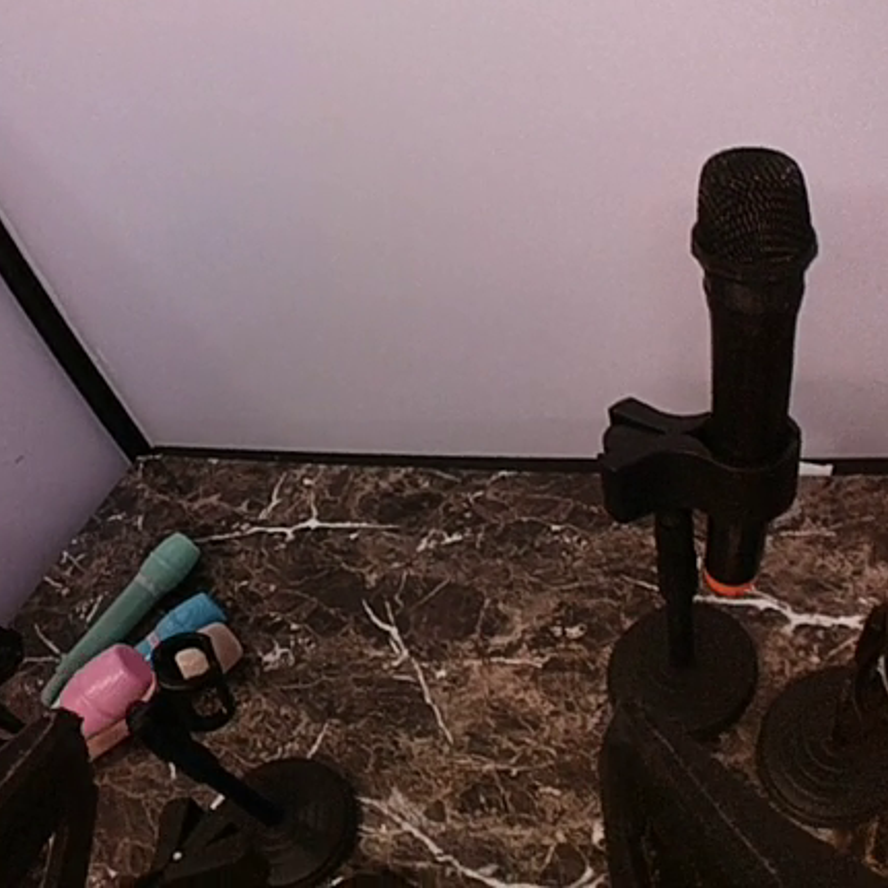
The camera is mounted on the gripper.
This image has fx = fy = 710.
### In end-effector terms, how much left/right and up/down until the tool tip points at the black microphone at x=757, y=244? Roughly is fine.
Right 14 cm; up 4 cm

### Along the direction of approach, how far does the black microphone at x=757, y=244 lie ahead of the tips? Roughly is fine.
16 cm

